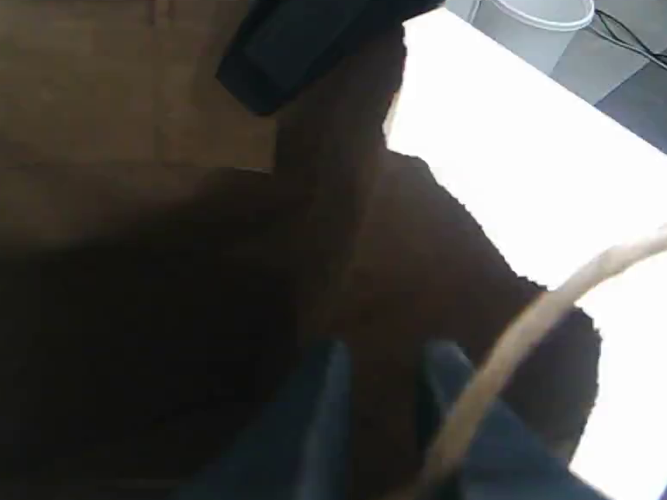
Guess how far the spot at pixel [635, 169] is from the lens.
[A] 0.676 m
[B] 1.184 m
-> [A]
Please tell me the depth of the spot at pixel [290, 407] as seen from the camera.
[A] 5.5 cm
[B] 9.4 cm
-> [B]
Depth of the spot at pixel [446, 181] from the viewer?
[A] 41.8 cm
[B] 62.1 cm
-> [B]
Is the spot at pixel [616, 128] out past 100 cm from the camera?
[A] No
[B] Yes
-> [A]
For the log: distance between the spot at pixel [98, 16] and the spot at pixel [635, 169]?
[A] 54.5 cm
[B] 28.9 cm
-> [A]
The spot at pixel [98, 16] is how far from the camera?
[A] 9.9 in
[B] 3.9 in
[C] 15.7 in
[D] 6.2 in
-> [A]
